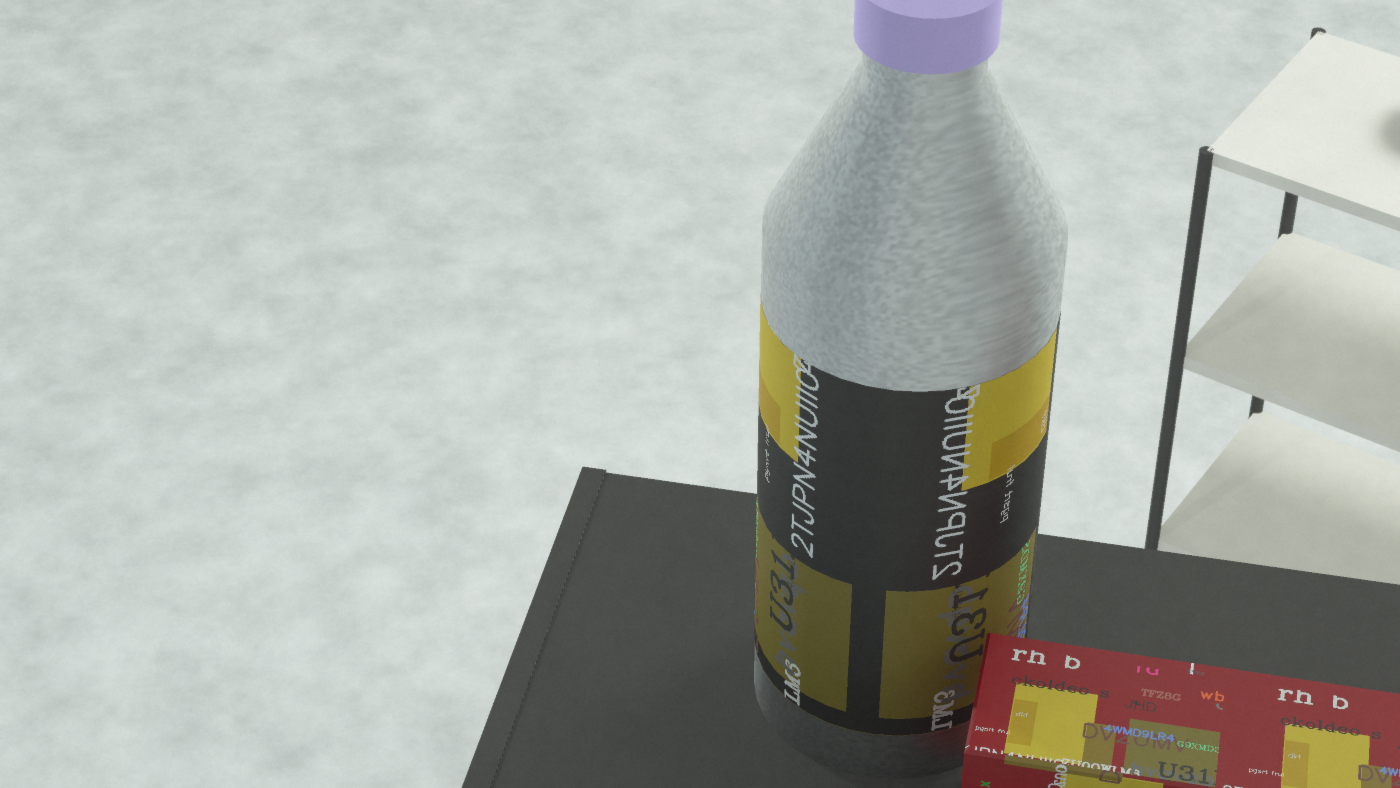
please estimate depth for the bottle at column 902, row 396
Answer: About 0.59m
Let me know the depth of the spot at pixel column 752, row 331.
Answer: About 3.00m
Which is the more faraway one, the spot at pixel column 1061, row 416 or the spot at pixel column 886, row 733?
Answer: The spot at pixel column 1061, row 416
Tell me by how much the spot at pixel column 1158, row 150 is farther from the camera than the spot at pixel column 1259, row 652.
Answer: About 2.57m
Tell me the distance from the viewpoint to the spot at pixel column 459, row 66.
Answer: About 3.41m
